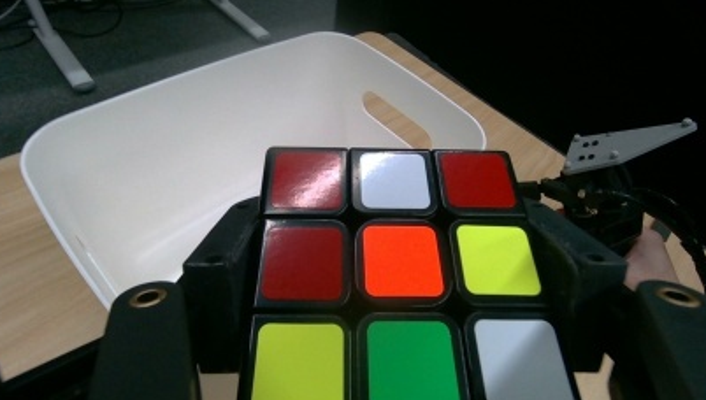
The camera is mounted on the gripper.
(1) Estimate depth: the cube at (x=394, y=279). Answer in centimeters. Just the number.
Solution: 7.8
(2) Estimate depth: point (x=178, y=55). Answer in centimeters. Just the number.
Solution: 160.5
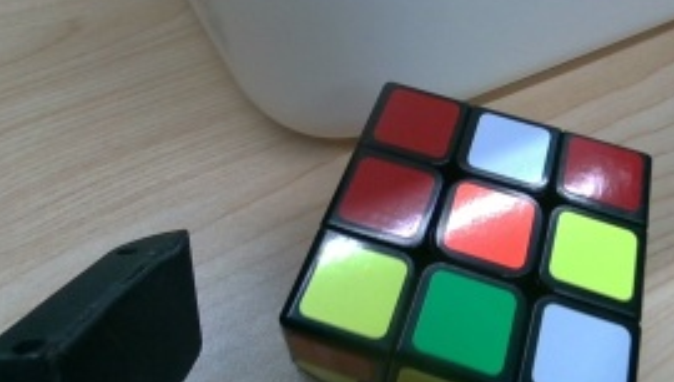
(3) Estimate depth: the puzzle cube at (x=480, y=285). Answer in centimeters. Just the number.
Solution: 8.7
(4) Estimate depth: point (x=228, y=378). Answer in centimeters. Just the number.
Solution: 13.6
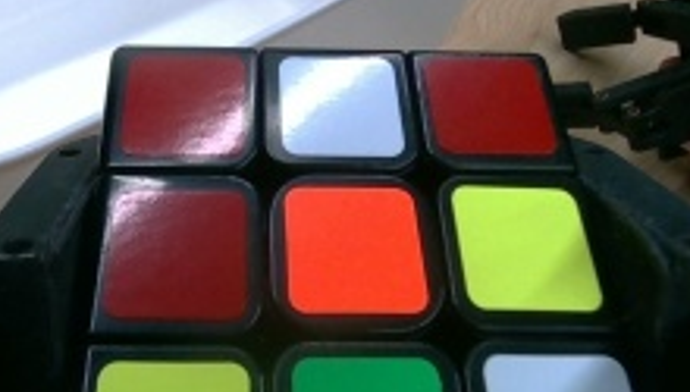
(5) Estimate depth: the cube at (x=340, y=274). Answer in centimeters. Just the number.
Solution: 8.0
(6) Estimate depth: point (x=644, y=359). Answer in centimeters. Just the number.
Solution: 7.8
